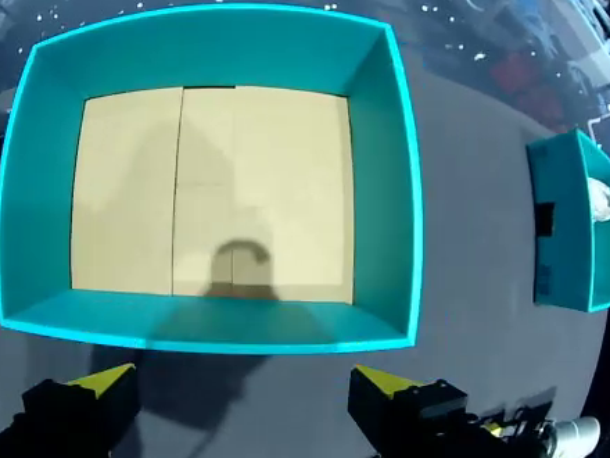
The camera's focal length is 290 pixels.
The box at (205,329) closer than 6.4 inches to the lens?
no
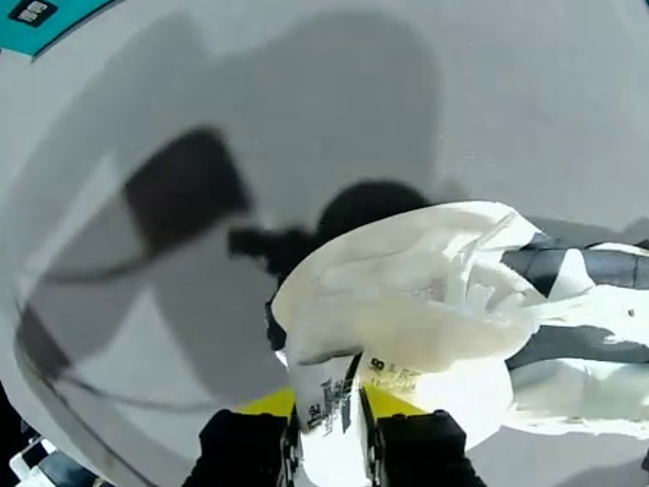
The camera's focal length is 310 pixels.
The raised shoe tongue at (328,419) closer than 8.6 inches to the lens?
yes
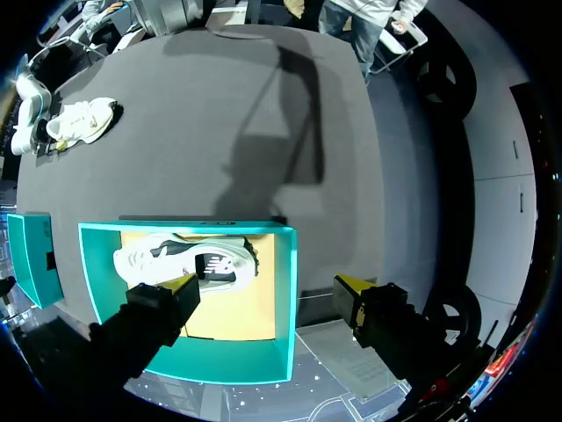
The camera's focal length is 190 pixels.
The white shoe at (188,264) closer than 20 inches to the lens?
yes
